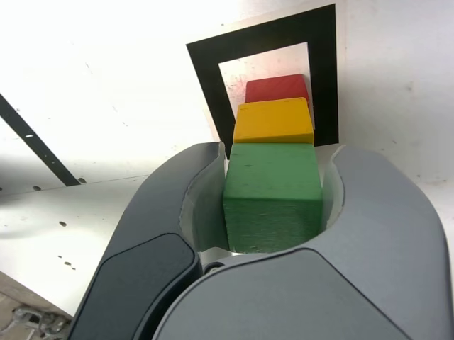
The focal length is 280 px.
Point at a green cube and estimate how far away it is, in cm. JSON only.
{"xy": [273, 202], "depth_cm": 10.5}
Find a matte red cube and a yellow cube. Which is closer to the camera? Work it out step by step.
Matte red cube: at (286, 86), depth ≈ 18.8 cm
Yellow cube: at (281, 120), depth ≈ 14.3 cm
Depths: 14.3 < 18.8
Closer to the camera: yellow cube
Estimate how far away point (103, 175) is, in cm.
28.8
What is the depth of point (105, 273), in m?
0.068
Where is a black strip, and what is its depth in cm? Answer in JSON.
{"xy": [50, 157], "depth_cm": 27.9}
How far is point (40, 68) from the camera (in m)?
0.213
